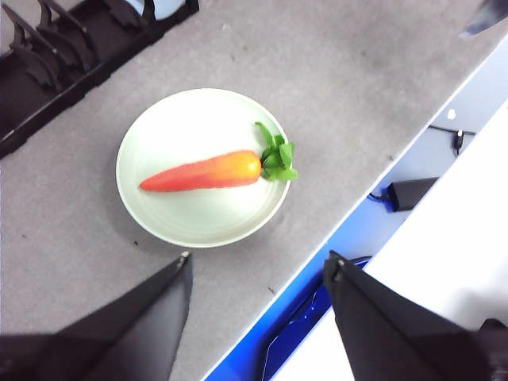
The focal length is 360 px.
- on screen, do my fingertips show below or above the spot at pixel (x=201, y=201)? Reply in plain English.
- The fingertips appear below the spot at pixel (x=201, y=201) in the image.
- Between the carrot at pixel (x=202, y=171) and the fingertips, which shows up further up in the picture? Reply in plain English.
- In the picture, the carrot at pixel (x=202, y=171) appears further up.
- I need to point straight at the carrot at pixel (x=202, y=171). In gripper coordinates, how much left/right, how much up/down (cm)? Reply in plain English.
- To line the gripper up with the carrot at pixel (x=202, y=171) in its own frame, it should move 6.5 centimetres left and 5.0 centimetres down.
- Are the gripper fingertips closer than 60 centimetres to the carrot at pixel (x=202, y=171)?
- Yes.
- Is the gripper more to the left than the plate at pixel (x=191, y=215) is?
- No.
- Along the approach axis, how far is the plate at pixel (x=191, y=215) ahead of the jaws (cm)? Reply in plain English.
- Ignoring sideways offset, the plate at pixel (x=191, y=215) is ahead of the fingertips along the gripper's pointing direction by 27.5 centimetres.
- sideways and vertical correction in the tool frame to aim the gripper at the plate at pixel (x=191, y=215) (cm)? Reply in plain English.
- The alignment correction needed for the plate at pixel (x=191, y=215) in the gripper's own frame is 8.0 centimetres left and 10.1 centimetres down.
